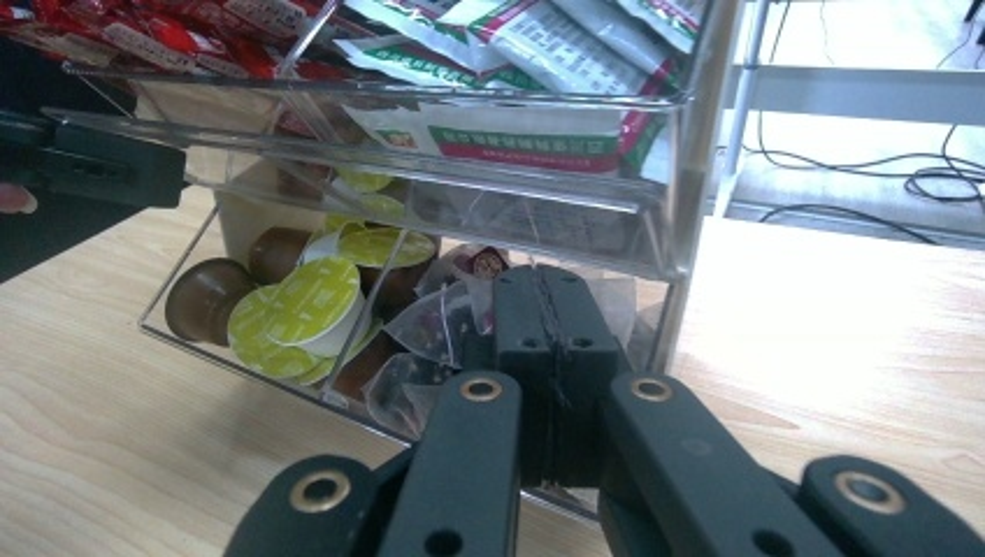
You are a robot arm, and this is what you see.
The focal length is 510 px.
Query: The cup near column 214, row 284 — real length?
[a] 5.0 cm
[b] 2.6 cm
[c] 9.6 cm
Result: [a] 5.0 cm
Query: width of the cup near column 214, row 284?
[a] 6.6 cm
[b] 3.5 cm
Result: [b] 3.5 cm
Query: Work out how far the cup near column 214, row 284 is from the camera's viewpoint.
[a] 27.9 cm
[b] 44.1 cm
Result: [a] 27.9 cm
